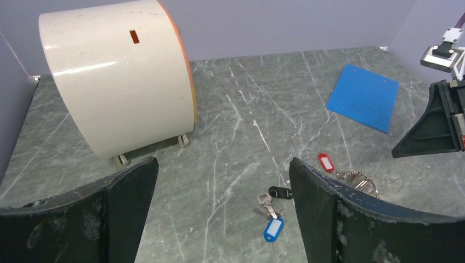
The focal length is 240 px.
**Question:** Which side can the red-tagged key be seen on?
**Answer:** right

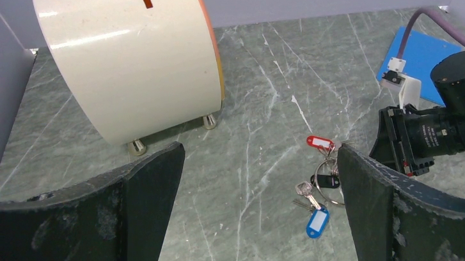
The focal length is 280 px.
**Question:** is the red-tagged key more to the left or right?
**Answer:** right

